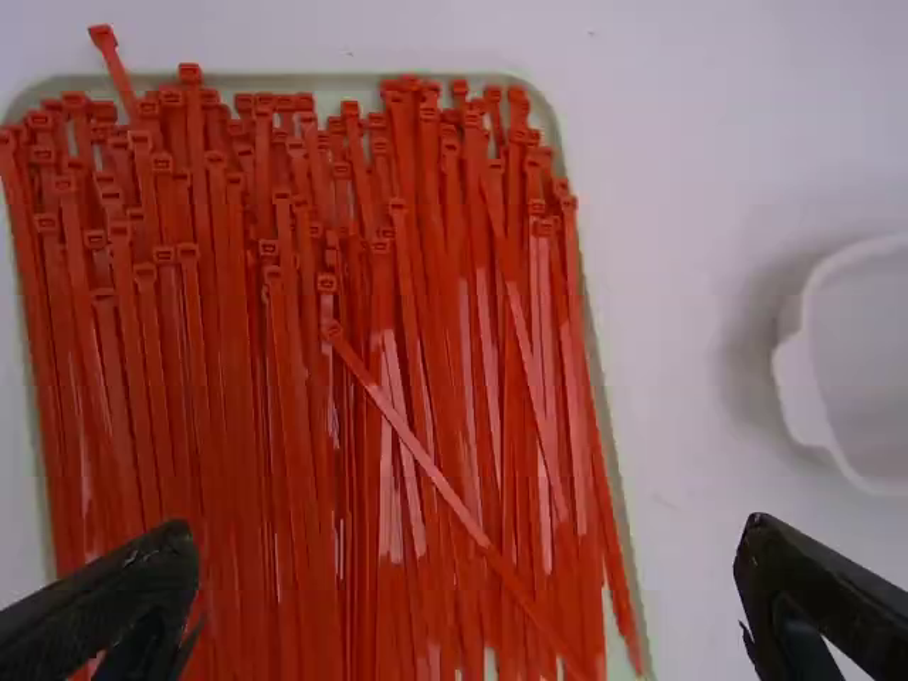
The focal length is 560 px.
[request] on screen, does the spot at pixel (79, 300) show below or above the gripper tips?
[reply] The spot at pixel (79, 300) appears above the gripper tips in the image.
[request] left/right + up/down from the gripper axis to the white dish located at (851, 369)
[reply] To center the white dish located at (851, 369) on the tool axis, the gripper moves 10 inches to the right and 4 inches down.
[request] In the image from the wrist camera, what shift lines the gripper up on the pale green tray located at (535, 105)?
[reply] Move 2 inches to the right and 2 inches up.
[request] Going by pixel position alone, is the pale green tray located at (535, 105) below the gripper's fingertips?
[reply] No.
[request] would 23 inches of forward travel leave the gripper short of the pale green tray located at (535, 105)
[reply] No.
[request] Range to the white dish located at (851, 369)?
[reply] Depth: 14 inches.
